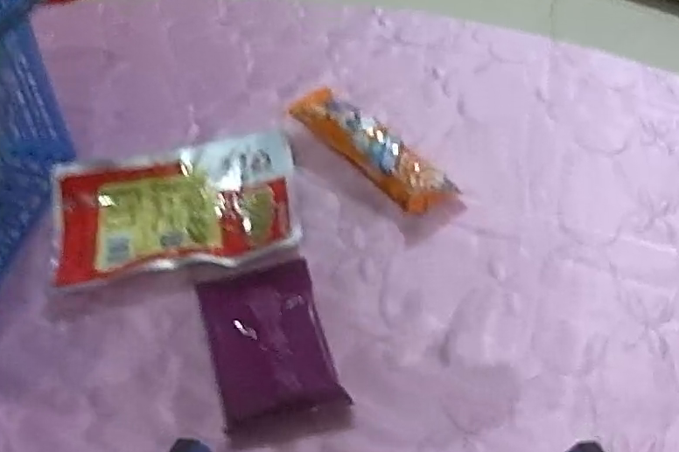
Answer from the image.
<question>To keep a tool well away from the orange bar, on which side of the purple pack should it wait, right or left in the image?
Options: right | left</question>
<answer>left</answer>
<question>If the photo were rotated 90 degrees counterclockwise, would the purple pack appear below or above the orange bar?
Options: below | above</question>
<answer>below</answer>
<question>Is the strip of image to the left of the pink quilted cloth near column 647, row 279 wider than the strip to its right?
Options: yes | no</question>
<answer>yes</answer>
